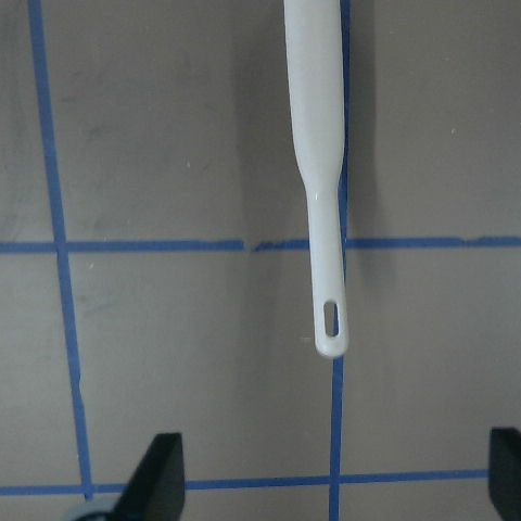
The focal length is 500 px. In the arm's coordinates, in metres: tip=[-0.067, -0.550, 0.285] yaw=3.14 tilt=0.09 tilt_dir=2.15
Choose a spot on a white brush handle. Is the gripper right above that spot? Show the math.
White brush handle: at (312, 21)
Where the gripper would land: (294, 271)
Gap right in the image ≈ 0.014 m
Gap up in the image ≈ 0.192 m
Image right, in the arm's axes = (cos(yaw), sin(yaw)) = (cos(3.14), sin(3.14)) = (-1.000, 0.002)
Image up, in the arm's axes = (-sin(yaw), cos(yaw)) = (-0.002, -1.000)
Move = gap right × image right + gap up × image up = 0.014 × (-1.000, 0.002) + 0.192 × (-0.002, -1.000) = (-0.014, -0.192) m
Target = tip + move = (-0.067, -0.550) + (-0.014, -0.192) = (-0.081, -0.742) m
Length of the move = √((-0.014)² + (-0.192)²) = 0.193 m
Lined up (within 0.02 m)? 0.193 ≥ 0.02, so no
